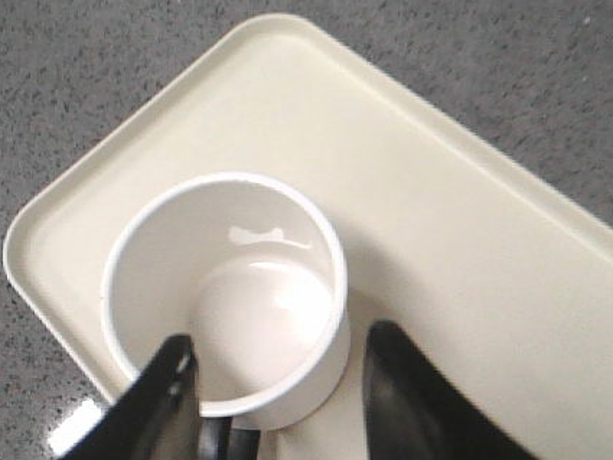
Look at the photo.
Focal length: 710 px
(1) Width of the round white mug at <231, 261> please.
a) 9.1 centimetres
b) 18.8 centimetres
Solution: a
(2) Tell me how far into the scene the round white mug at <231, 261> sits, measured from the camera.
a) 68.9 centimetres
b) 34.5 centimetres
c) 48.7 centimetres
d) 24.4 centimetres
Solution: b
